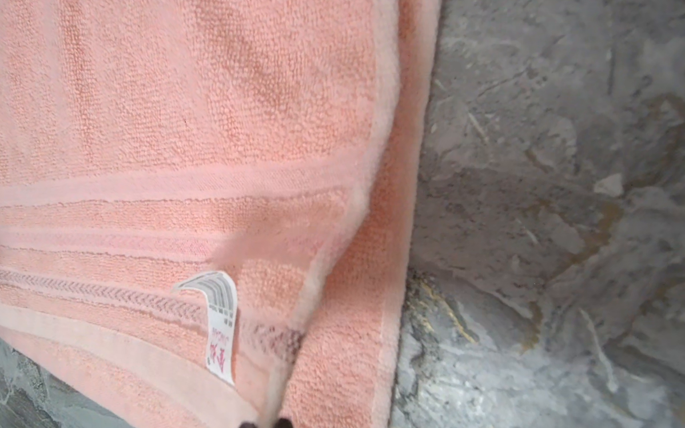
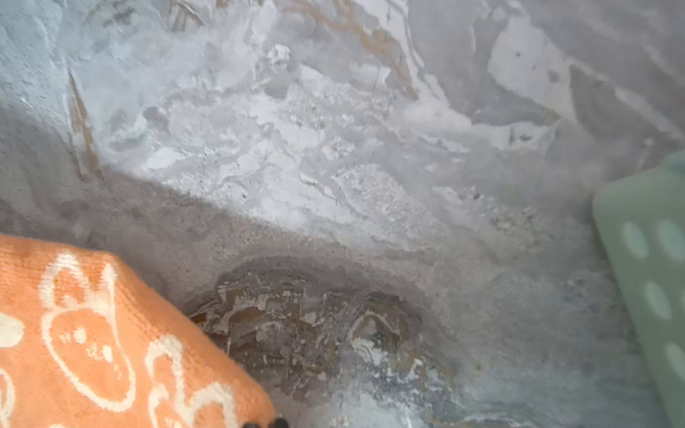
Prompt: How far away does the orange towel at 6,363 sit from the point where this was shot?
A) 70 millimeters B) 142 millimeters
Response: B

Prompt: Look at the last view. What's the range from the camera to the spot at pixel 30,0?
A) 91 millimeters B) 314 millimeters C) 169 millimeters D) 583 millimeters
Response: C

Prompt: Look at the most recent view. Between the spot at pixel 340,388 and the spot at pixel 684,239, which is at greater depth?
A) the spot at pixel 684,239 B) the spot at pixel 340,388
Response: B

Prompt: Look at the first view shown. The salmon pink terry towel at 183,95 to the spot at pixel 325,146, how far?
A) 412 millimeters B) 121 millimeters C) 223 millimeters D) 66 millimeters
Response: D

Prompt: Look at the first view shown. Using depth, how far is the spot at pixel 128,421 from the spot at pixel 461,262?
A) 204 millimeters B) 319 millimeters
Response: A

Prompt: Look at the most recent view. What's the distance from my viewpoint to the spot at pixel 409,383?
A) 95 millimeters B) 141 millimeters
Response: B

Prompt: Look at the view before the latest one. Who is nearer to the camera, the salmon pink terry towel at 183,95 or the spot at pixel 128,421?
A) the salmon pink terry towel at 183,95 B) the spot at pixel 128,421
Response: A

